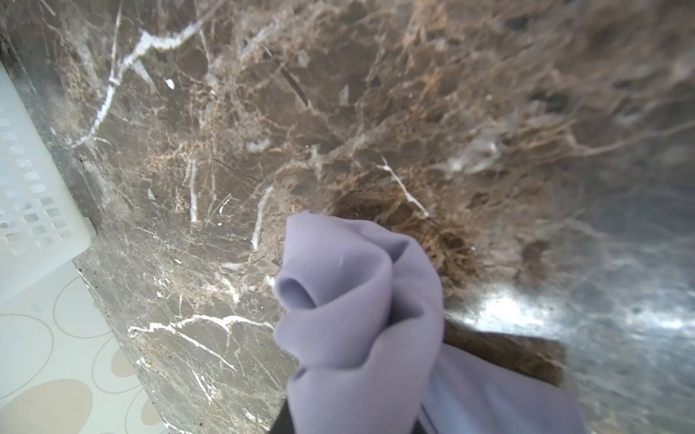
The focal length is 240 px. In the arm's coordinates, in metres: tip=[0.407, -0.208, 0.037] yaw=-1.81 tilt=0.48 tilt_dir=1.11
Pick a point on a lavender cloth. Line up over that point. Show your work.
Lavender cloth: at (380, 375)
Going straight down, the gripper lands at: (367, 311)
Error right in the picture ≈ 0.020 m
Error up in the picture ≈ 0.021 m, after correcting for the viewing angle (in raw pixels, the point is below the landing spot)
Picture right, in the arm's axes = (cos(yaw), sin(yaw)) = (cos(-1.81), sin(-1.81)) = (-0.237, -0.972)
Picture up, in the arm's axes = (-sin(yaw), cos(yaw)) = (0.972, -0.237)
Move = error right × picture right + error up × picture up = 0.020 × (-0.237, -0.972) + 0.021 × (0.972, -0.237) = (0.016, -0.024) m
New position = tip + move = (0.407, -0.208) + (0.016, -0.024) = (0.423, -0.232) m
Distance to move = √(0.016² + (-0.024)²) = 0.029 m
Lined up to begin with (within 0.02 m)? 0.029 ≥ 0.02, so no
